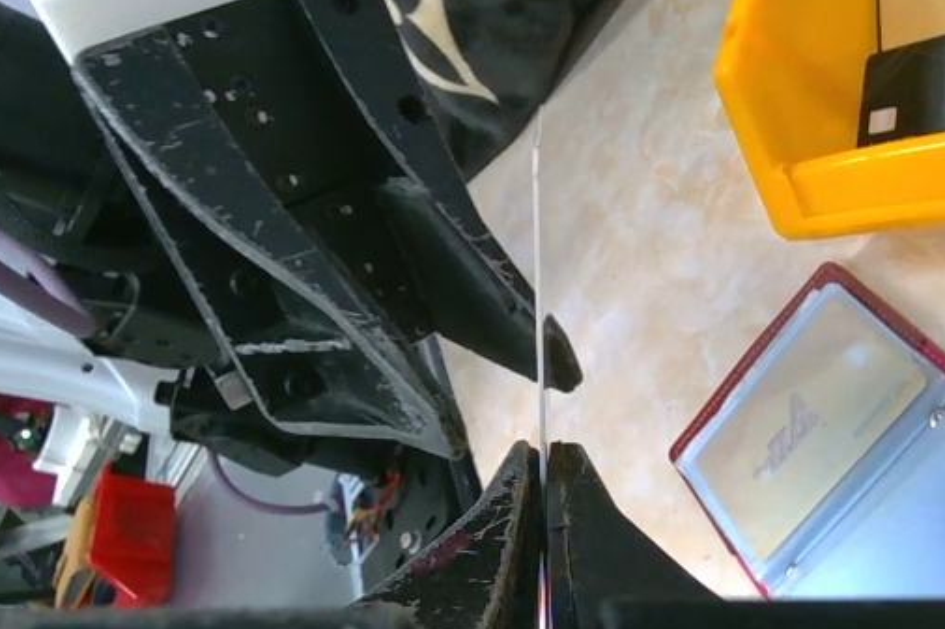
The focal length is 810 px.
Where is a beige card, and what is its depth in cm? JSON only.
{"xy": [839, 381], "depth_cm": 28.0}
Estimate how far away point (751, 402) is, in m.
0.311
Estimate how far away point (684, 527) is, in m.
0.330
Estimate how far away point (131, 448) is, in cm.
120.7
